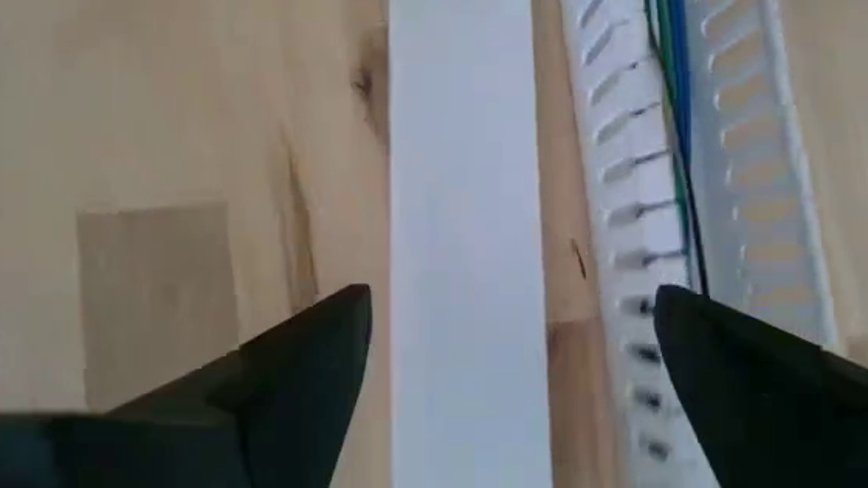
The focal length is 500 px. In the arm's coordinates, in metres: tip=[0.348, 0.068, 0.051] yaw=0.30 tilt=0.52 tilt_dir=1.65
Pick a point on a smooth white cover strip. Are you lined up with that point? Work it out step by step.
Smooth white cover strip: pixel (468, 335)
Spot straight below the gripper: (481, 308)
Offset right in the picture ≈ -0.004 m
Offset up in the picture ≈ -0.009 m
Picture right, in the arm's axes = (cos(yaw), sin(yaw)) = (cos(0.30), sin(0.30)) = (0.955, 0.296)
Picture up, in the arm's axes = (-sin(yaw), cos(yaw)) = (-0.296, 0.955)
Move = offset right · picture right + offset up · picture up = -0.004 · (0.955, 0.296) + (-0.009) · (-0.296, 0.955) = (-0.001, -0.010) m
New position = tip + move = (0.348, 0.068) + (-0.001, -0.010) = (0.347, 0.058) m
Distance to move = √((-0.001)² + (-0.010)²) = 0.010 m
Lined up (within 0.02 m)? 0.010 < 0.02, so yes
